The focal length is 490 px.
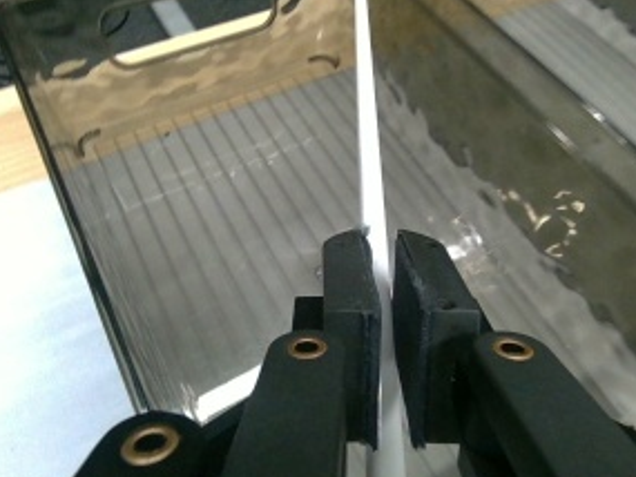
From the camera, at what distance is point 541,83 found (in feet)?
0.579

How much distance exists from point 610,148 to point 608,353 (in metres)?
0.093

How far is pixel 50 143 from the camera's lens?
0.499 ft

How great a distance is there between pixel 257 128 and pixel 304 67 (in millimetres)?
52

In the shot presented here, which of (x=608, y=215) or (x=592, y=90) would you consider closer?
(x=608, y=215)

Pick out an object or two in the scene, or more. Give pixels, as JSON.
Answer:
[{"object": "thin white stick", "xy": [369, 141]}]

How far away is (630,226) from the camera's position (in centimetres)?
15.4

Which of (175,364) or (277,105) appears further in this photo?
(277,105)

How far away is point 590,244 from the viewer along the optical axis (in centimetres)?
17.2

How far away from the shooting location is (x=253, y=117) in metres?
0.260

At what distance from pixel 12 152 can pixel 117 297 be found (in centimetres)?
16.1

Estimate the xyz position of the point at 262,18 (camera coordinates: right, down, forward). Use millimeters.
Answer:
(-28, -113, 250)

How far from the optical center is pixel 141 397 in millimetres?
112

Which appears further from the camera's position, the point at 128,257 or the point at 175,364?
the point at 128,257

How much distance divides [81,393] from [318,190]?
13.2 cm

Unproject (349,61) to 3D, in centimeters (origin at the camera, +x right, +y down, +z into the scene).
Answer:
(1.8, -10.3, 28.0)

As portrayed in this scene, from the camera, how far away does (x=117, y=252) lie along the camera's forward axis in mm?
217

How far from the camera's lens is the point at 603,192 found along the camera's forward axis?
0.159 m
